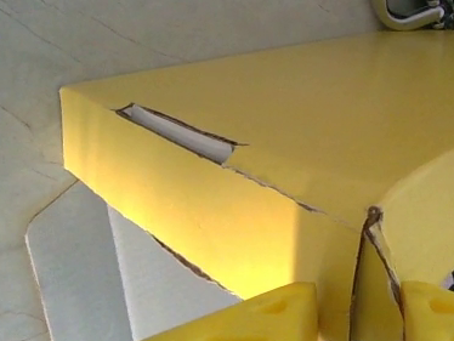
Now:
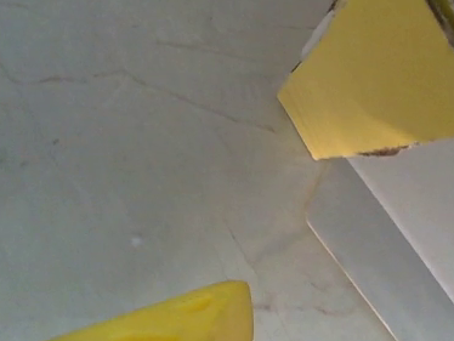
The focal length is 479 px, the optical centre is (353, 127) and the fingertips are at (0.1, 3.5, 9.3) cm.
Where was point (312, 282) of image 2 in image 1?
out of view
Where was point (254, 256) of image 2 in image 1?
out of view
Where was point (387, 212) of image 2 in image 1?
[117, 253]
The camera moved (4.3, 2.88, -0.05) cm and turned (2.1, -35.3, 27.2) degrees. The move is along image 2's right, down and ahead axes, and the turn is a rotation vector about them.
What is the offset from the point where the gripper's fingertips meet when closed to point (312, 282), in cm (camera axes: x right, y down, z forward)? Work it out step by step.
Match in image 1: out of view, so can't triangulate
Depth ≈ 18.6 cm
Right of the camera = (x − centre x) × depth / focal length = (312 − 353) × 18.6 / 479 = -1.6 cm
Down from the camera = (y − centre y) × depth / focal length = (282 − 127) × 18.6 / 479 = 6.0 cm
From the fingertips = (right, down, depth) − fingertips = (-1.6, 6.0, 18.6) − (0.1, 3.5, 9.3) = (-1.7, 2.5, 9.3) cm
Between the fingers? no
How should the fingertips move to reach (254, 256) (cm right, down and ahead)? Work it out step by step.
Match in image 1: out of view, so can't triangulate
Depth ≈ 18.0 cm
Right of the camera = (x − centre x) × depth / focal length = (254 − 353) × 18.0 / 479 = -3.7 cm
Down from the camera = (y − centre y) × depth / focal length = (256 − 127) × 18.0 / 479 = 4.8 cm
From the fingertips = (right, down, depth) − fingertips = (-3.7, 4.8, 18.0) − (0.1, 3.5, 9.3) = (-3.8, 1.3, 8.7) cm
Between the fingers? no
